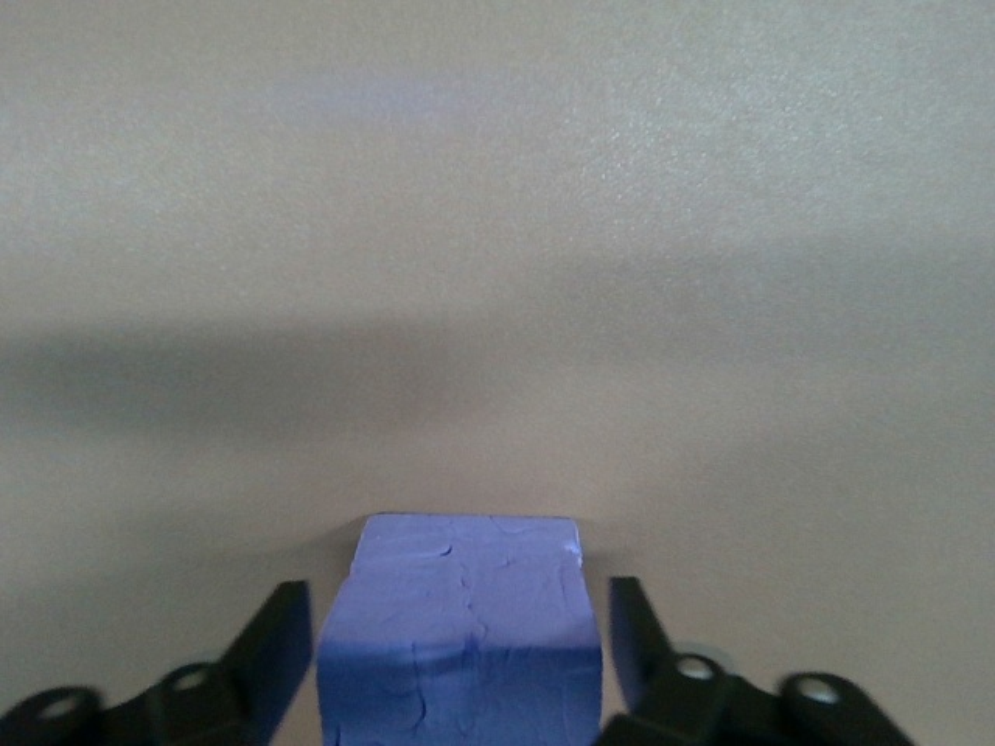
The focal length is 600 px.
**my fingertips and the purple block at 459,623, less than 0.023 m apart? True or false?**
false

